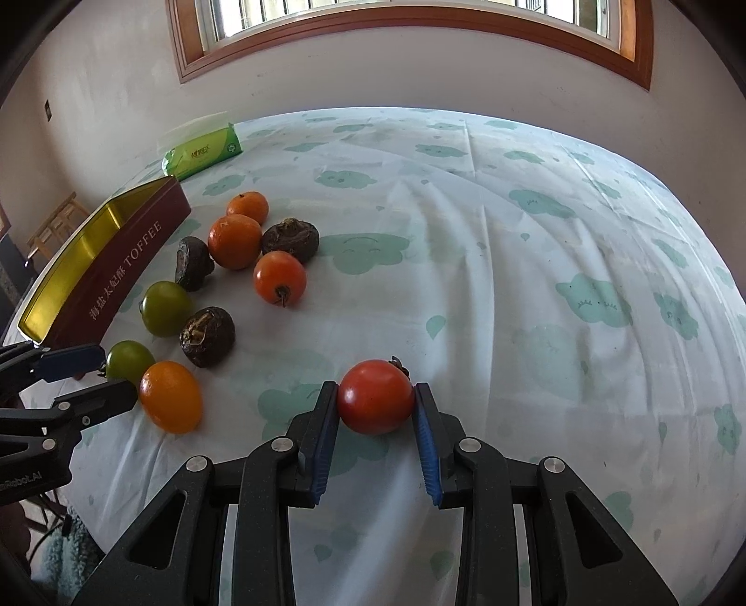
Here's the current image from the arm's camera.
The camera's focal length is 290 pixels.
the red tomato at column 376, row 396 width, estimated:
3 cm
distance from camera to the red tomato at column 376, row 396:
10 cm
